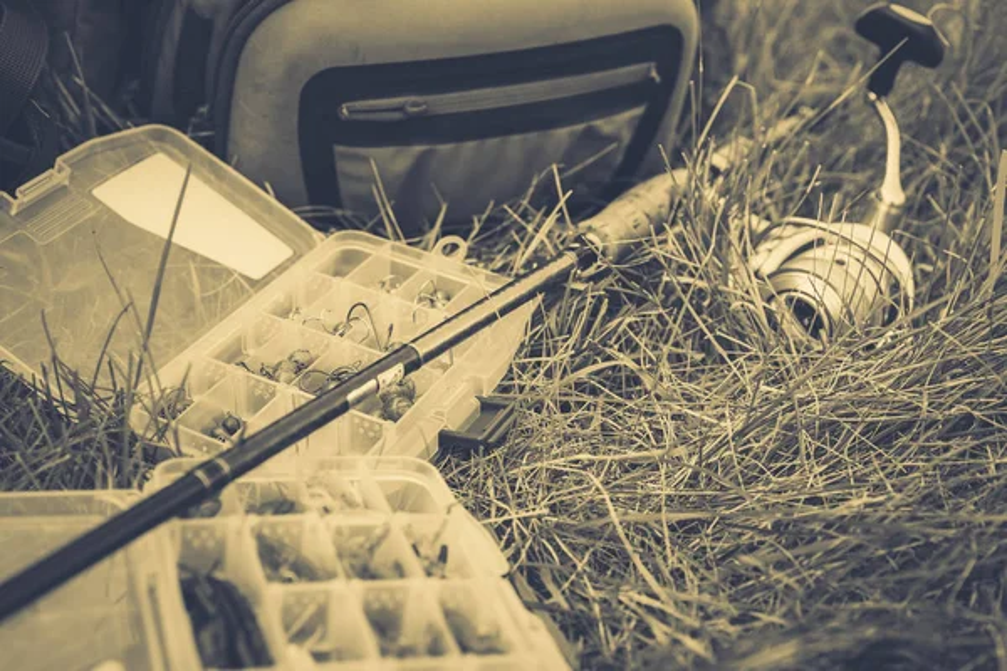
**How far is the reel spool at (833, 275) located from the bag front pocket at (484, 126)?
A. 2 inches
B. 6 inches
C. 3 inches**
B

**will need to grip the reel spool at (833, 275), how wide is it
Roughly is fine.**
2 inches.

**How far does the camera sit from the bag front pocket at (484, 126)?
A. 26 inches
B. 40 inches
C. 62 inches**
A

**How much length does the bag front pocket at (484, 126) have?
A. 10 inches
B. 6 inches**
B

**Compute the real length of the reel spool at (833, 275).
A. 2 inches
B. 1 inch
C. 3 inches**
C

